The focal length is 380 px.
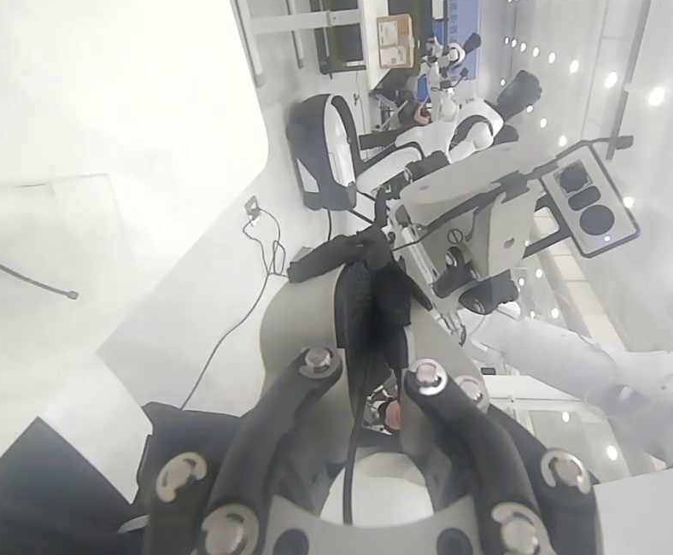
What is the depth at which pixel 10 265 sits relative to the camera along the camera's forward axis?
10.08 inches

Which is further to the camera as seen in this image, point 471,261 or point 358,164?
point 358,164

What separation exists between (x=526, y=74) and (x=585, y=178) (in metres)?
2.162

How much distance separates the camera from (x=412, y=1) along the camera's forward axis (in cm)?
246.7

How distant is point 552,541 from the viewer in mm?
61

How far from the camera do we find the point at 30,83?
0.269m

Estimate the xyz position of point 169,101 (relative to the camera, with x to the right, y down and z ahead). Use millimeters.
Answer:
(-156, -170, 390)

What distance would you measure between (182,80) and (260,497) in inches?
17.23

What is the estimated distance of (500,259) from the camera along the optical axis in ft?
0.491

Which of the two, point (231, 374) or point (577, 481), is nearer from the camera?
point (577, 481)

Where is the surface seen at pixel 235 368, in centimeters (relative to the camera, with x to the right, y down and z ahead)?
(-42.9, 40.2, 175.2)

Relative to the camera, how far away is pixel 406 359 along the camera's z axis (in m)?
0.101

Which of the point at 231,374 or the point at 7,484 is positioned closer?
the point at 7,484

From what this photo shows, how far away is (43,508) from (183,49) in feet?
2.134

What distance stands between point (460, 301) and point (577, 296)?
19.216ft

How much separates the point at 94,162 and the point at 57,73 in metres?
0.059

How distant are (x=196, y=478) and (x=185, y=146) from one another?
0.396 m

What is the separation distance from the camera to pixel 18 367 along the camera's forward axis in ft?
0.847

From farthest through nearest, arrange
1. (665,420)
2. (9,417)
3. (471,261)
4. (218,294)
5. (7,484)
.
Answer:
(218,294) → (7,484) → (665,420) → (9,417) → (471,261)

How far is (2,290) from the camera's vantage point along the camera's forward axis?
0.251 m

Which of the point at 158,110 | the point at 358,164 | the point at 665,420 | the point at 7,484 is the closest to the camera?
the point at 158,110

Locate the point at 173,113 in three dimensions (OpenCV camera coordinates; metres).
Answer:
(-0.154, -0.160, 0.394)

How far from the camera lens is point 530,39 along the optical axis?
5.558 meters
